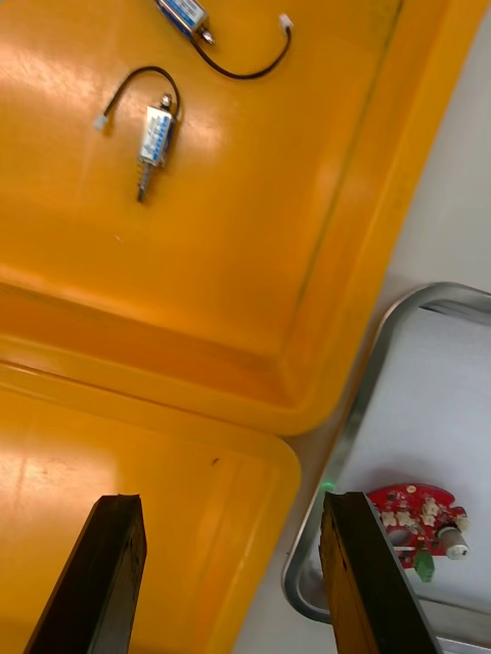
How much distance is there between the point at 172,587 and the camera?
12.26 inches

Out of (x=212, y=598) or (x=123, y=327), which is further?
(x=212, y=598)

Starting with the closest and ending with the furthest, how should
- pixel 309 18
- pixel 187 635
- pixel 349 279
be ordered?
pixel 349 279, pixel 309 18, pixel 187 635

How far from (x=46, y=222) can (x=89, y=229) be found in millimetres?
27

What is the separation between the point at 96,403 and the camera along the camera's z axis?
0.676ft

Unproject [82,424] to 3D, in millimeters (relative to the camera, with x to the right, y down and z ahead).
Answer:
(-107, 75, 279)

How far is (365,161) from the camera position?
0.221 metres

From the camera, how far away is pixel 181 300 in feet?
0.856

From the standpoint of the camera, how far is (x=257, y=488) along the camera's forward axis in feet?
0.747

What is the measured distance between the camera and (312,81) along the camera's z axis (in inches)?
9.22

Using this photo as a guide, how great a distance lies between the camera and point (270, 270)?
25.8 centimetres

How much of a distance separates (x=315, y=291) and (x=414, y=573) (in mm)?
246

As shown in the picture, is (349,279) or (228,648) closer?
(349,279)

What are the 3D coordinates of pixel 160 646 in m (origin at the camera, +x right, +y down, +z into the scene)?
(-0.062, 0.269, 0.324)

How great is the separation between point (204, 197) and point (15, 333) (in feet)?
0.430

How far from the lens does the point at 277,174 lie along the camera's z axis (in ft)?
0.805

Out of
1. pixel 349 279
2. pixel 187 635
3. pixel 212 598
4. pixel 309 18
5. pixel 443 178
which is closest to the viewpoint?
pixel 349 279

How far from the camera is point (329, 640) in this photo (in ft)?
1.075

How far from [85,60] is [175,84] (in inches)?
2.07

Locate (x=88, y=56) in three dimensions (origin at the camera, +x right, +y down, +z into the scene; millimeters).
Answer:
(-84, -149, 228)

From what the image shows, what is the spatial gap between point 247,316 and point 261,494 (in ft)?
0.354

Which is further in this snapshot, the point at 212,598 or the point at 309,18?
the point at 212,598

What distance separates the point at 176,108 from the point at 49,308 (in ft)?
0.473
